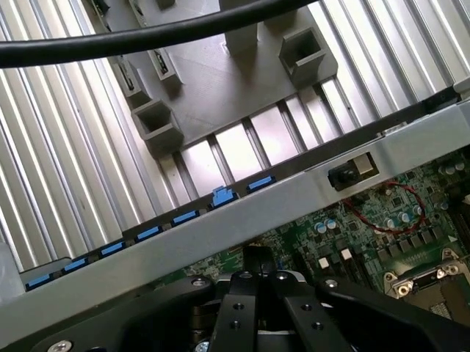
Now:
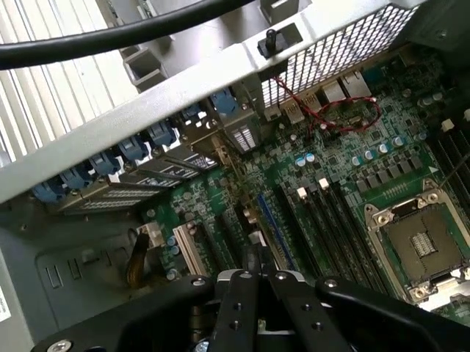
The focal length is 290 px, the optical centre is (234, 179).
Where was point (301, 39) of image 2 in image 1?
[376, 172]
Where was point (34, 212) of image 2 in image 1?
hidden
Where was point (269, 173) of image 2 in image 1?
[287, 237]
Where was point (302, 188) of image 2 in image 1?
[324, 259]
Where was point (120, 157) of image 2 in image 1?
hidden
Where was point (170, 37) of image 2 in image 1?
[181, 78]
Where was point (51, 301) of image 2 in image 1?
out of view
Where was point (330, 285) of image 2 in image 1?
on the gripper
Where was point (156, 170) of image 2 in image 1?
hidden
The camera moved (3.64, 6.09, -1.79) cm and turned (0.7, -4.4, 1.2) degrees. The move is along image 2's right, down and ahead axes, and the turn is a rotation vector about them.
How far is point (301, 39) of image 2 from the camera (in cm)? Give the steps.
Match in image 1: (376, 172)
Lens distortion: small
With the camera's turn undone = (376, 172) rotated by (-0.7, 4.4, -1.2) degrees = (405, 172)
Shift in y = 172 − 39 = 133 px
Pixels from centre = 172 − 179 = -7 px
Depth = (focal length × move down − pixels from centre × move ahead) / shift = (290 × 6.09 − (-7) × (-1.79)) / 133 = (1766.1 − 12.53) / 133 = 1753.57 / 133 = 13.2 cm
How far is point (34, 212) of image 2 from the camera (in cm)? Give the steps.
Match in image 1: hidden, so can't triangulate
Depth by eye ≈ 18.0 cm
